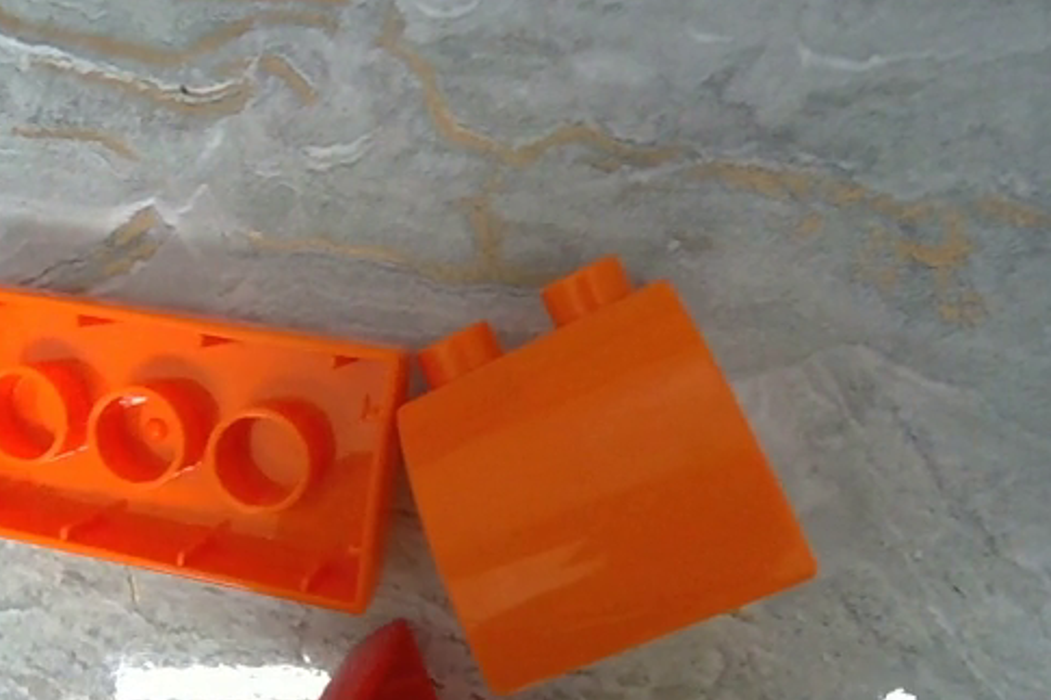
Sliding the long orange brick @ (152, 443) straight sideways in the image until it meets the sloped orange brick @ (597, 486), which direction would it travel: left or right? Right.
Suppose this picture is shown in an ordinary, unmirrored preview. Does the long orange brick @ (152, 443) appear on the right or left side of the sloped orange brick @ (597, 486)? Left.
